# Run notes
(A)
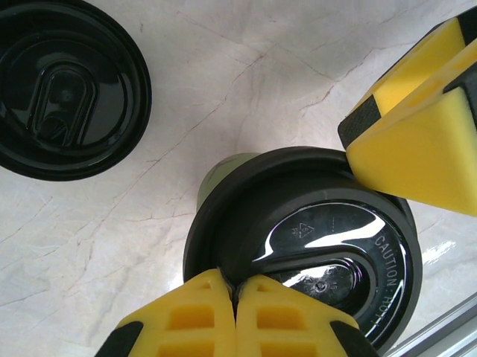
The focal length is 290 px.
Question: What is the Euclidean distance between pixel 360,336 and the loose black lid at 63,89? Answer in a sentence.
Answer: The direct distance between pixel 360,336 and the loose black lid at 63,89 works out to 6.8 inches.

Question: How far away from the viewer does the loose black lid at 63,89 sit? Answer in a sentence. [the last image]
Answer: The camera is separated from the loose black lid at 63,89 by 6.2 inches.

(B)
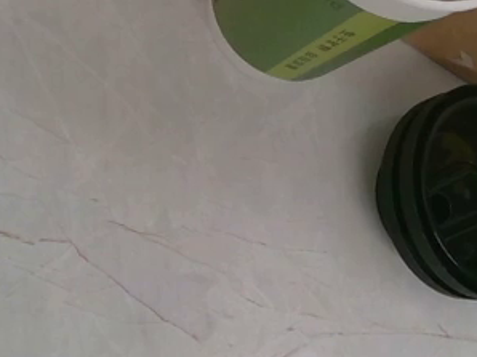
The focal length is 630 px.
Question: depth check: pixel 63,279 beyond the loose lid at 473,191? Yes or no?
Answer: No

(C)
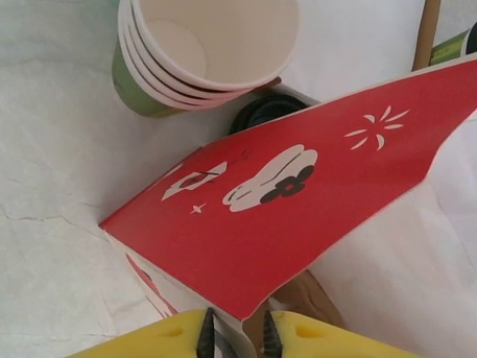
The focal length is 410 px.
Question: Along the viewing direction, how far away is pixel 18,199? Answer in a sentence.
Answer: Pixel 18,199 lies at roughly 11.5 inches from the camera.

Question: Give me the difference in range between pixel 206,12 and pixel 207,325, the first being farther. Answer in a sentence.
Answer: Pixel 206,12 sits deeper in the scene than pixel 207,325, by 7.3 inches.

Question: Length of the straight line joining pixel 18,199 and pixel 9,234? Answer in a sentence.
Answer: Measured point to point, pixel 18,199 and pixel 9,234 are 1.0 inches apart.

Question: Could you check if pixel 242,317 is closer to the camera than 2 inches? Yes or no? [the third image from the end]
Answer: No

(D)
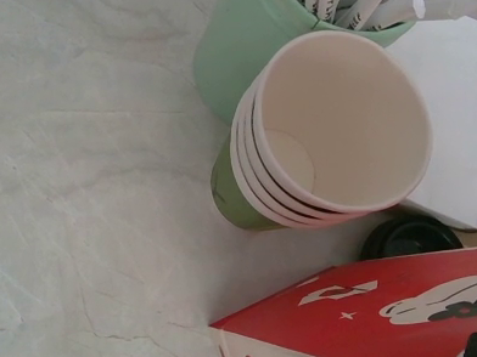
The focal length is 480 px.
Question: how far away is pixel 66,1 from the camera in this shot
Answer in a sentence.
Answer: The camera sees pixel 66,1 at a depth of 14.2 inches.

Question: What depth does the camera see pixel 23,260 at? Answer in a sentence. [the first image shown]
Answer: Pixel 23,260 has a depth from the camera of 7.4 inches.

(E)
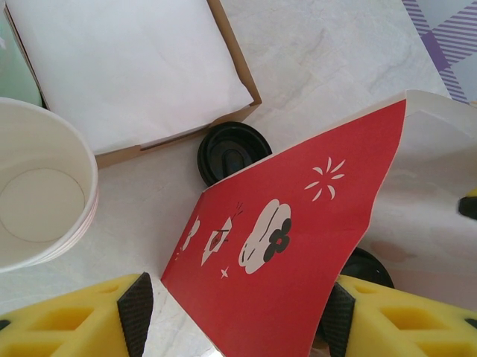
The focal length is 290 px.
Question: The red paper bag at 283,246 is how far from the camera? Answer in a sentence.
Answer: The red paper bag at 283,246 has a depth from the camera of 4.6 inches.

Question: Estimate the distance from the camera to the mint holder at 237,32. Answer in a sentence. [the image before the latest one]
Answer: The estimated depth of the mint holder at 237,32 from the camera is 11.1 inches.

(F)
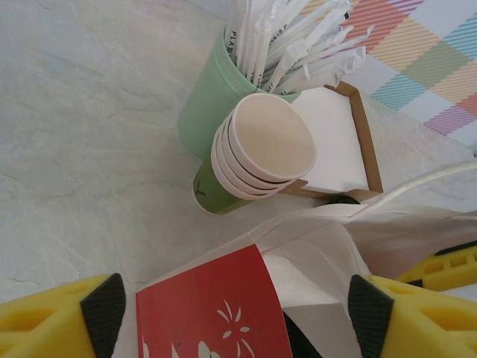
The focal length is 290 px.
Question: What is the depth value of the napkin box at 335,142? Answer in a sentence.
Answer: From the look of it, the napkin box at 335,142 is 18.9 inches from the camera.

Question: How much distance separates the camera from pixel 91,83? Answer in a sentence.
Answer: The camera sees pixel 91,83 at a depth of 14.8 inches.

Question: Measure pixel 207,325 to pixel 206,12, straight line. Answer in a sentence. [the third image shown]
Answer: The distance of pixel 207,325 from pixel 206,12 is about 9.1 inches.

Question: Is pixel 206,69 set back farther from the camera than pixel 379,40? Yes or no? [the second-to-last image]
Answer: No

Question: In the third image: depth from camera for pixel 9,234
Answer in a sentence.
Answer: Looking through the camera, pixel 9,234 is about 11.4 inches away.

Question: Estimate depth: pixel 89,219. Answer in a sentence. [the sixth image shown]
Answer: The camera depth at pixel 89,219 is 12.4 inches.

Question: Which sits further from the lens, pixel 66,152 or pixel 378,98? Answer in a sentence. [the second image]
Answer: Looking at pixel 378,98 and pixel 66,152, the one further back is pixel 378,98.

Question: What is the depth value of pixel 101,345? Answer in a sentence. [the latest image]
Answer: The distance between the lens and pixel 101,345 is 3.1 inches.

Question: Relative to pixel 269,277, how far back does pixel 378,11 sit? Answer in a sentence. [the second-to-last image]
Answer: The extra depth of pixel 378,11 over pixel 269,277 is 17.0 inches.

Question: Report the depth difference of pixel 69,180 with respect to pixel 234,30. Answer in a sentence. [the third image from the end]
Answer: Subtracting the depth of pixel 234,30 from that of pixel 69,180 gives 1.8 inches.

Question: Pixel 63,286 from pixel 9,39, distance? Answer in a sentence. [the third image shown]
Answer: Pixel 63,286 and pixel 9,39 are 7.3 inches apart.

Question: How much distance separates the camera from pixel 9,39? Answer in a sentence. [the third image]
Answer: The z-distance from the camera to pixel 9,39 is 11.5 inches.

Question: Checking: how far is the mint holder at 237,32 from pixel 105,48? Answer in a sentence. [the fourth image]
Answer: Between the mint holder at 237,32 and pixel 105,48, the distance is 5.1 inches.

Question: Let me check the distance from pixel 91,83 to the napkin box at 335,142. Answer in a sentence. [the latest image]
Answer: The distance separating pixel 91,83 and the napkin box at 335,142 is roughly 14.7 inches.

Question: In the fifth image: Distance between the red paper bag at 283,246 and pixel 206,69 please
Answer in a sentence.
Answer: The segment joining the red paper bag at 283,246 and pixel 206,69 has a length of 10.4 inches.

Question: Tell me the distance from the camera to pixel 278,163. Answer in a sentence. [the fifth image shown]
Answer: Pixel 278,163 appears at a camera distance of 6.8 inches.

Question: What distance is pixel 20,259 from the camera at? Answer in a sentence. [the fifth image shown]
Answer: The depth of pixel 20,259 is 5.5 inches.

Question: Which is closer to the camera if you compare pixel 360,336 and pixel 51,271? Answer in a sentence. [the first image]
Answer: In the depth comparison of pixel 360,336 and pixel 51,271, the closer one is pixel 360,336.

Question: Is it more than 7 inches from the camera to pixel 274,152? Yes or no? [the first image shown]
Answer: No

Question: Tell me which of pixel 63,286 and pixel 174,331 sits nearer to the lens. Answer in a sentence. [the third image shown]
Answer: Of pixel 63,286 and pixel 174,331, nearest the camera position is pixel 174,331.

